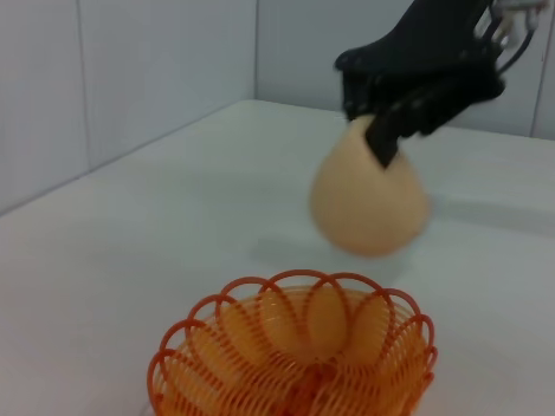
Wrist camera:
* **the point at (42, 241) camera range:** 54.5 centimeters
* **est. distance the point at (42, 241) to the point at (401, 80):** 29.9 centimeters
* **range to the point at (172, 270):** 51.2 centimeters
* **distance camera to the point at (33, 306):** 45.8 centimeters
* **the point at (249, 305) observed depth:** 40.2 centimeters
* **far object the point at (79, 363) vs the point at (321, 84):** the point at (321, 84)
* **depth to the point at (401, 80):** 40.7 centimeters
